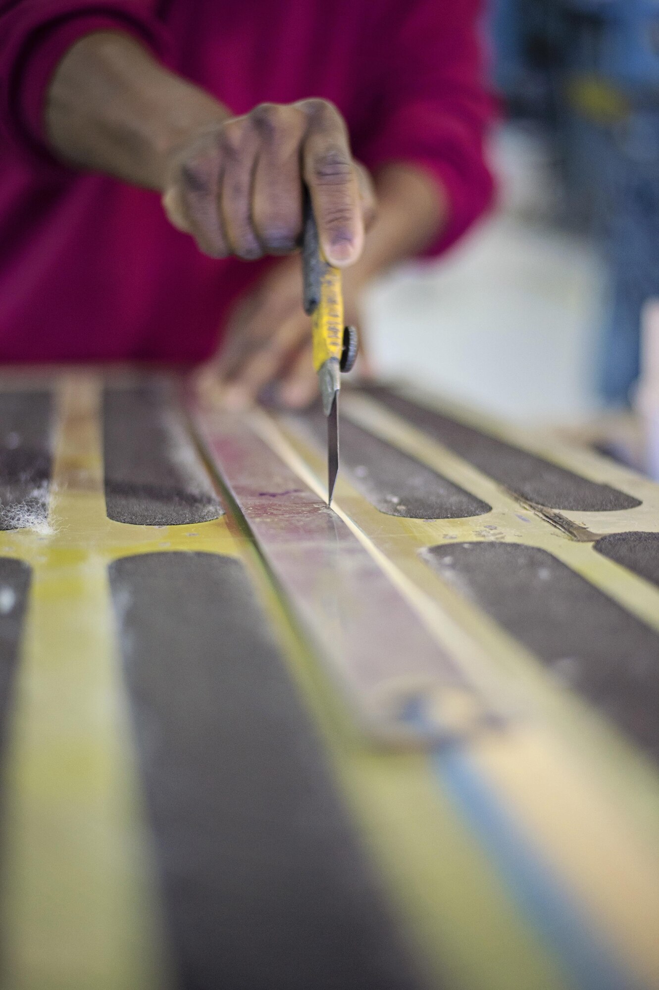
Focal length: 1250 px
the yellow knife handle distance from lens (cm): 55.7
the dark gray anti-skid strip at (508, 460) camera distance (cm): 63.9
